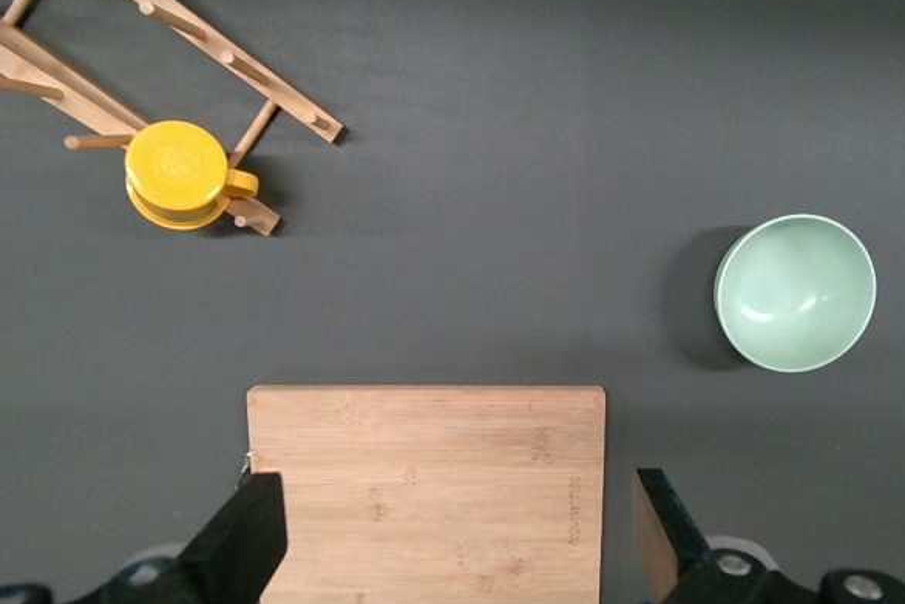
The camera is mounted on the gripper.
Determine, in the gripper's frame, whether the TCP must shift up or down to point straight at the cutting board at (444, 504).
down

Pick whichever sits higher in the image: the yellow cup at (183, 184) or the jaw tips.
the yellow cup at (183, 184)

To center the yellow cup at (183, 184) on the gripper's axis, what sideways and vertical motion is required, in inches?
8.7 to the left, then 4.3 up

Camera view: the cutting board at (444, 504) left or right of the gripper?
left

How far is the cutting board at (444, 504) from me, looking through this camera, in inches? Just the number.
22.3

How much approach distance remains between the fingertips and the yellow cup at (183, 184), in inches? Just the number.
11.0

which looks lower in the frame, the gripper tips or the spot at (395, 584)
the spot at (395, 584)

